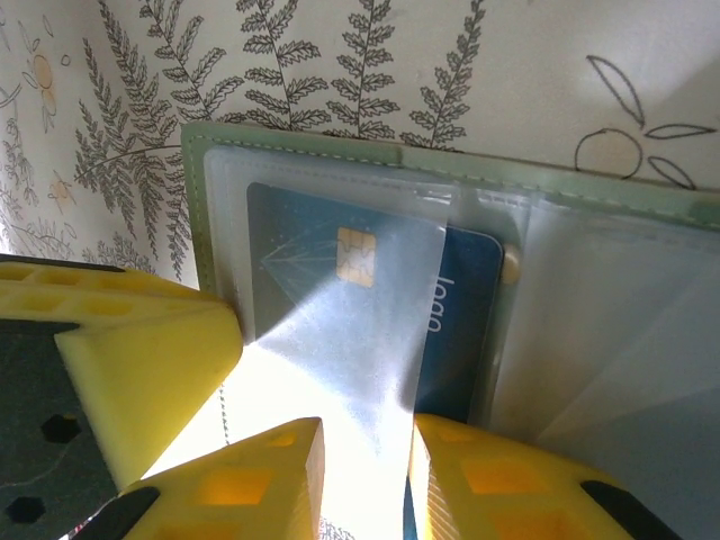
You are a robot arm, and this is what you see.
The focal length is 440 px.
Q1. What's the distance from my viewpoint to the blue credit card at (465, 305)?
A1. ~7.8 centimetres

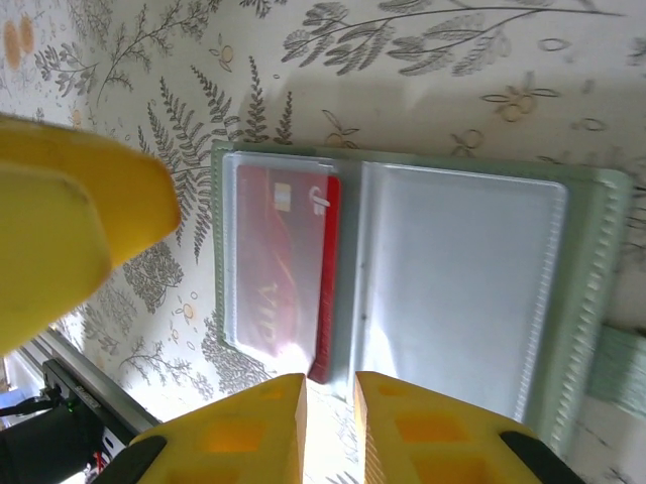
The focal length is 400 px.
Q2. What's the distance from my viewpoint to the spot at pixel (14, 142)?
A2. ~7.4 centimetres

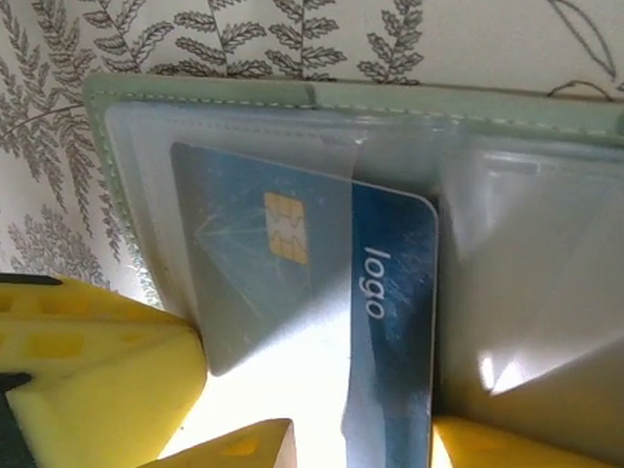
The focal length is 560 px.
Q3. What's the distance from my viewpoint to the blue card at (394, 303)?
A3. ~8.3 centimetres

